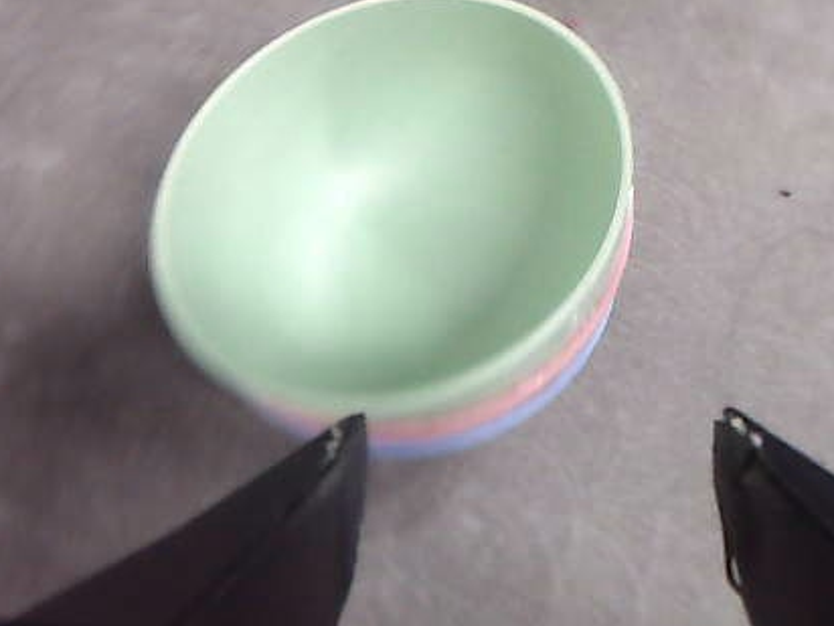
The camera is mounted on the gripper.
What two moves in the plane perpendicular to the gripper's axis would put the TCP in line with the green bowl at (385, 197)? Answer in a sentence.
It's 62 millimetres to the left and 32 millimetres down.
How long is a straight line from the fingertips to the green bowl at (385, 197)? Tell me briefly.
240 millimetres away.
